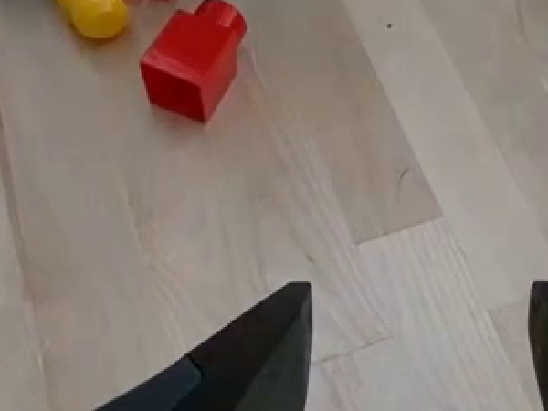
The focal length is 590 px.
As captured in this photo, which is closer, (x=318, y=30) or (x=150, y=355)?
(x=150, y=355)

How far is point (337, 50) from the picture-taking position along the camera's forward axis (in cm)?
33.0

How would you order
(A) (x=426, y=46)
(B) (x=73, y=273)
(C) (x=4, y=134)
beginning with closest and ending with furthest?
(B) (x=73, y=273) < (C) (x=4, y=134) < (A) (x=426, y=46)

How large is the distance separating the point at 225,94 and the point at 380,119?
8.2cm

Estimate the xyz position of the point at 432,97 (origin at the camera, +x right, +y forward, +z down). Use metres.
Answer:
(0.088, 0.318, -0.060)

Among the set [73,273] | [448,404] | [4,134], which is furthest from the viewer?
[4,134]

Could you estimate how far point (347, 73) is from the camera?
1.057 feet

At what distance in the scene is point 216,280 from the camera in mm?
269

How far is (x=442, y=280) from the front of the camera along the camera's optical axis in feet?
0.887

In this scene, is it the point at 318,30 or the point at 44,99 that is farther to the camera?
the point at 318,30

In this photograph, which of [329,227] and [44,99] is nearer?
[329,227]

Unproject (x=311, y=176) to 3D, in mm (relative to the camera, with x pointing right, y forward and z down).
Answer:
(20, 293, -14)

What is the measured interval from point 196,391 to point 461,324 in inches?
8.58

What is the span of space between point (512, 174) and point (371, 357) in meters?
0.125

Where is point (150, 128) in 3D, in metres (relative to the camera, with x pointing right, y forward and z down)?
(-0.059, 0.303, -0.038)

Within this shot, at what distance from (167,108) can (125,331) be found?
112mm

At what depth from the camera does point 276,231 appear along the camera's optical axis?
0.280m

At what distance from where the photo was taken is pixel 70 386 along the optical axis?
9.80 inches

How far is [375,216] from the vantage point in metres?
0.284

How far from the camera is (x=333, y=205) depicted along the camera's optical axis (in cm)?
28.7

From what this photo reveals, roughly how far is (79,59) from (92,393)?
0.555 feet

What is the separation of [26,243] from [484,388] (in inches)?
8.28

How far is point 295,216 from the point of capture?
0.284 metres
